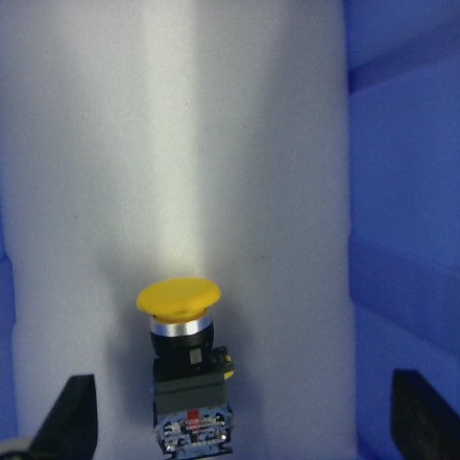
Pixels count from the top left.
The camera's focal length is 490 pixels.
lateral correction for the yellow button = left
